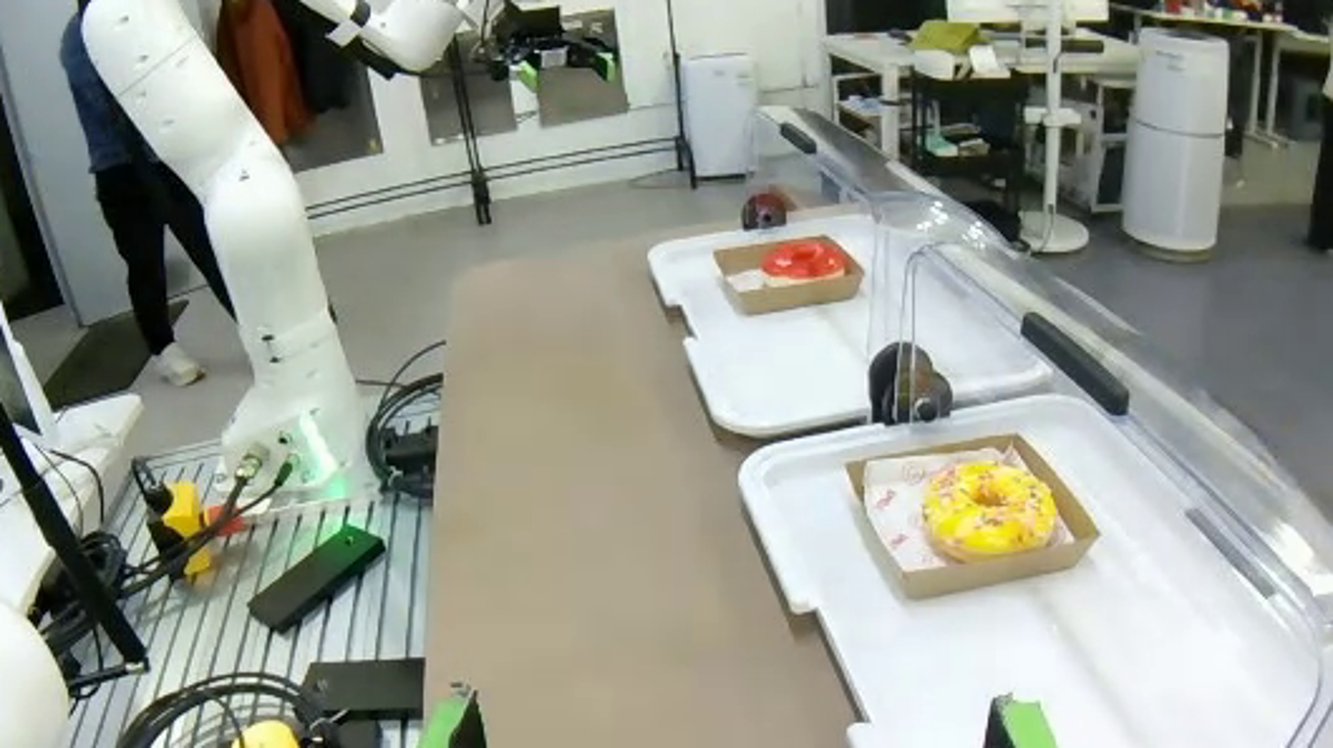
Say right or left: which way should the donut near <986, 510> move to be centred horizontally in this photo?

left

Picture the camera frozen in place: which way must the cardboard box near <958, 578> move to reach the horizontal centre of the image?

left

